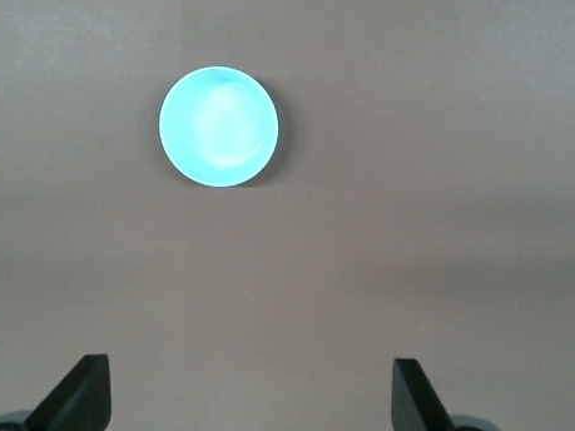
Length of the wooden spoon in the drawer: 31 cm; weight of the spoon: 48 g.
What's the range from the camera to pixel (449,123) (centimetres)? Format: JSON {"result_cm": 51.4}
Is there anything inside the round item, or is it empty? It looks empty.
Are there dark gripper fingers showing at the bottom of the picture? Yes, two dark fingers poke in along the bottom edge.
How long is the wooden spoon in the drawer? 31 cm
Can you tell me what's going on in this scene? A round, light turquoise bowl sits on a plain greyish-brown surface, seen from above. Two dark gripper fingers reach in from the bottom corners, and nothing is held between them.
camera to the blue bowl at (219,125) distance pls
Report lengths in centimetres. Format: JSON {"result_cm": 52.1}
